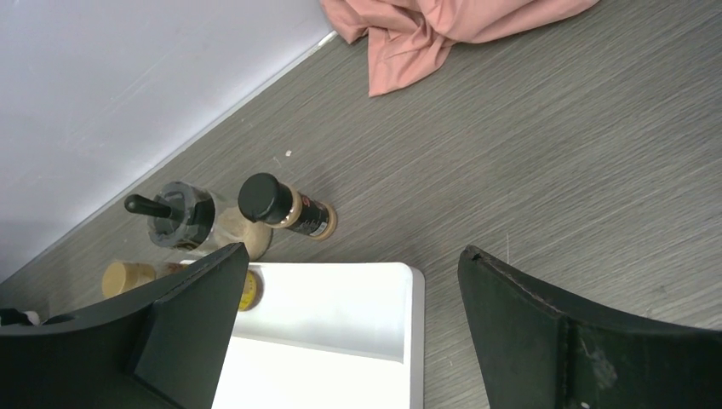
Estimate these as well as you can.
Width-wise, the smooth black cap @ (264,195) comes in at 4.4 centimeters.
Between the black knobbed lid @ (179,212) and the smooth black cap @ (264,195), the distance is 8.9 centimeters.
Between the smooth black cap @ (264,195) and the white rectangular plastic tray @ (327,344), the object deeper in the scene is the white rectangular plastic tray.
